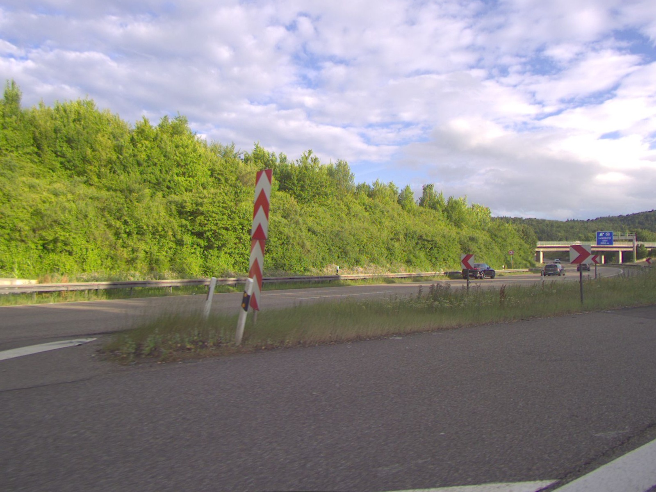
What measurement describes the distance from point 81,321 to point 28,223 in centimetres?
1741

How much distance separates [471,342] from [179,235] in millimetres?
23706

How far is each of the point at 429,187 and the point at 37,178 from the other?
65501 millimetres

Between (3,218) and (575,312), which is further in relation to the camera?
(3,218)

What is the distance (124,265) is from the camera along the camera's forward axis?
23751 millimetres

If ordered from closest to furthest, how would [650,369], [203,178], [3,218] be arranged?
[650,369]
[3,218]
[203,178]

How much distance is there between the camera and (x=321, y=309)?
828cm

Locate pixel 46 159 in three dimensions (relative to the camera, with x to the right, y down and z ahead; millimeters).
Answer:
(-21632, -6424, 29912)

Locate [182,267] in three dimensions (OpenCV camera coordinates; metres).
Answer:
(-9.26, 1.29, 25.19)

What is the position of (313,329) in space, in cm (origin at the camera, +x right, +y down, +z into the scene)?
(-23, 131, 659)

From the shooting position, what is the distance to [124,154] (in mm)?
30969

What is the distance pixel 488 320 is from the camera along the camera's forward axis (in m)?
8.68

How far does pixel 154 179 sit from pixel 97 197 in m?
7.97

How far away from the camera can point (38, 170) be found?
94.1ft

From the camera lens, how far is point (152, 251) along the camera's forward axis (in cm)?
2569

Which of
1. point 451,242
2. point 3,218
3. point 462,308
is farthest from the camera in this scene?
point 451,242

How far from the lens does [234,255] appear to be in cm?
2925

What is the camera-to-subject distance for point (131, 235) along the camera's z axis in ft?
81.3

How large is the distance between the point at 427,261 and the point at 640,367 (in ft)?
148

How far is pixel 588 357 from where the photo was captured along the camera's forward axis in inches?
235

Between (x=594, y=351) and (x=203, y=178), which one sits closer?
(x=594, y=351)

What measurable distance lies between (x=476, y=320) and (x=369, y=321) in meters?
2.61

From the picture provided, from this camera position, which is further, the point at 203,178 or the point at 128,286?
the point at 203,178
